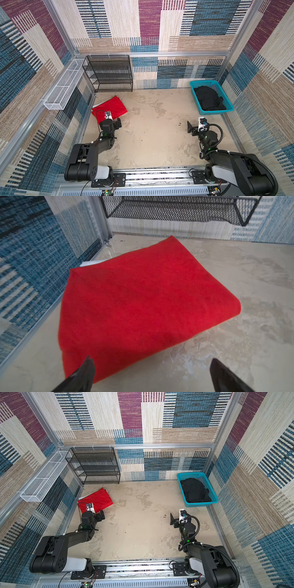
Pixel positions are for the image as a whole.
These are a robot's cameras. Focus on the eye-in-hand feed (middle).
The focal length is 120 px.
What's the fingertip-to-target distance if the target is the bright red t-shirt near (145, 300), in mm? 90 mm from the fingertips.
